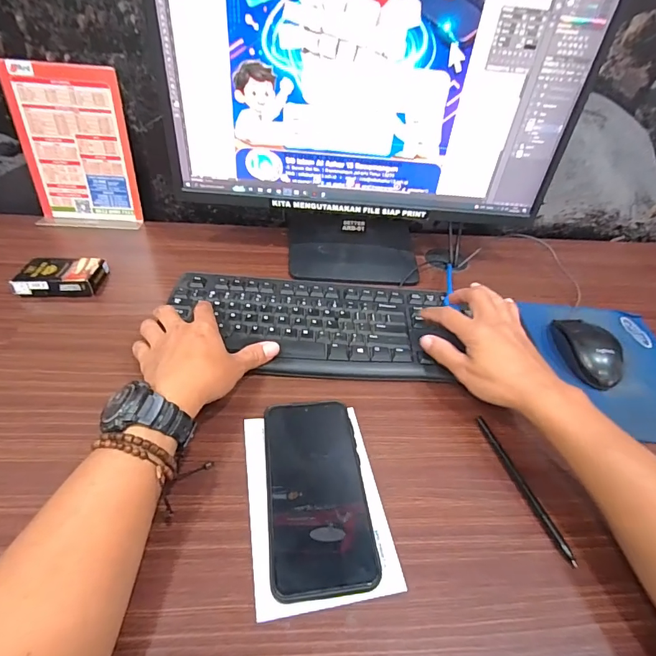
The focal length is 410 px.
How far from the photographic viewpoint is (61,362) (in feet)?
1.47

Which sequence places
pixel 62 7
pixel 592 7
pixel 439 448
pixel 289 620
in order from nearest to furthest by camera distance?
pixel 289 620 < pixel 439 448 < pixel 592 7 < pixel 62 7

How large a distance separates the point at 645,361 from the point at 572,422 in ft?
0.85

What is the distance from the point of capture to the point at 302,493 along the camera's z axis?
13.10 inches

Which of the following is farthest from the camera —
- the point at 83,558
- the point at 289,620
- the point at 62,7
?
the point at 62,7

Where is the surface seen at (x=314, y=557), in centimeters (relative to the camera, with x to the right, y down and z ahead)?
(-1.0, 16.6, 29.6)

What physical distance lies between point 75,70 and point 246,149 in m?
0.26

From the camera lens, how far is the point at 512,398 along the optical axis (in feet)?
1.18

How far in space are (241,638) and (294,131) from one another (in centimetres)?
50.7

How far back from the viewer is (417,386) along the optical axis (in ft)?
1.45

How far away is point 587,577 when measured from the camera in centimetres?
31.3

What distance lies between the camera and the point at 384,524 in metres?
0.33

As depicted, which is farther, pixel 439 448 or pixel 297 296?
pixel 297 296

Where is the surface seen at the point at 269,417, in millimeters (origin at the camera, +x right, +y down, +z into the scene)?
(-55, 84, 383)

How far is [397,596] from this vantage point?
29.4 cm

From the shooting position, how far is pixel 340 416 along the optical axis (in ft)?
1.27

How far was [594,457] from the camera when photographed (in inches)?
12.45

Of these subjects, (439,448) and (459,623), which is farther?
(439,448)

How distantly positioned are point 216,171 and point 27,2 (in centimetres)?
29.7

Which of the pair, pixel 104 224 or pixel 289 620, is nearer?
pixel 289 620

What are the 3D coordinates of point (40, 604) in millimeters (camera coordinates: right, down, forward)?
(-152, 147, 217)

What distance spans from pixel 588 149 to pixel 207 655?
798 millimetres

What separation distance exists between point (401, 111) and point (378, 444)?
0.39 m
